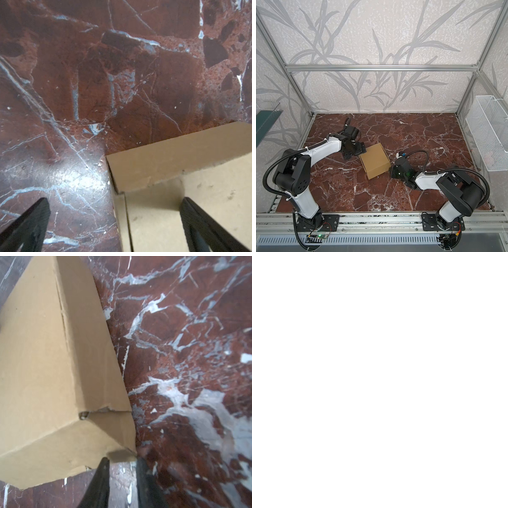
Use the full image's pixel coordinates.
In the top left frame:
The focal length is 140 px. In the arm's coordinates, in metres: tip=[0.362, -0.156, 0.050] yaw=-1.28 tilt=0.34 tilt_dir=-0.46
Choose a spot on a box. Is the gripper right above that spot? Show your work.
Box: pixel (241, 196)
Where the gripper would land: (103, 172)
Error right in the picture ≈ 0.096 m
Error up in the picture ≈ -0.003 m
Picture right, in the arm's axes = (cos(yaw), sin(yaw)) = (cos(-1.28), sin(-1.28)) = (0.287, -0.958)
Picture up, in the arm's axes = (-sin(yaw), cos(yaw)) = (0.958, 0.287)
Move = error right × picture right + error up × picture up = 0.096 × (0.287, -0.958) + (-0.003) × (0.958, 0.287) = (0.025, -0.093) m
New position = tip + move = (0.362, -0.156) + (0.025, -0.093) = (0.387, -0.249) m
Distance to move = √(0.025² + (-0.093)²) = 0.096 m
Lined up (within 0.02 m)? 0.096 ≥ 0.02, so no
